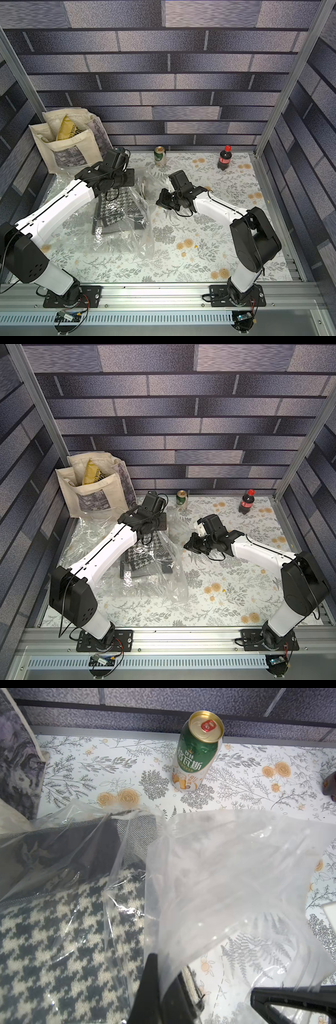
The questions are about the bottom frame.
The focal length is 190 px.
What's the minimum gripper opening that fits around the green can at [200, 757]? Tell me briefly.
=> It measures about 6.2 centimetres.
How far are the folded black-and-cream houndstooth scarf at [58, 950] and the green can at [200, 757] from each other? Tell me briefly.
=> It's about 29.6 centimetres.
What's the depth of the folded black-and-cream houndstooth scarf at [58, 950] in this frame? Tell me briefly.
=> Roughly 19.5 centimetres.
